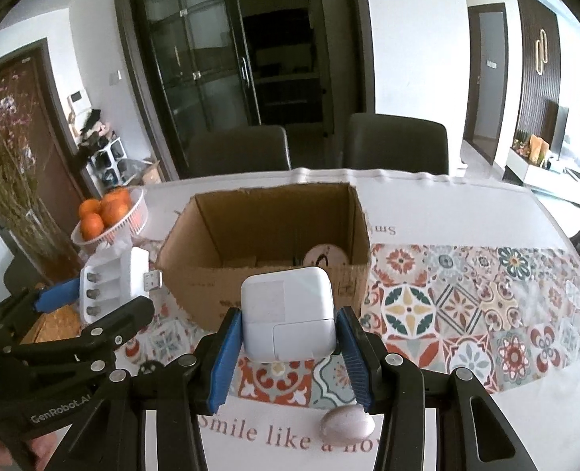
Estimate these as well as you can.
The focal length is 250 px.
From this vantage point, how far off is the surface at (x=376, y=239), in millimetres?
~445 mm.
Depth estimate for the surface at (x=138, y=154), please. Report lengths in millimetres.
~1631 mm.
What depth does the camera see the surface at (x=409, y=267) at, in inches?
~15 in.
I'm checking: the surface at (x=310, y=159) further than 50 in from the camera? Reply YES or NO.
YES.
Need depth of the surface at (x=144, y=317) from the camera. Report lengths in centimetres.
~12 cm.
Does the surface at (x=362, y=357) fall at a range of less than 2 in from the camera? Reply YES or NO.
NO.
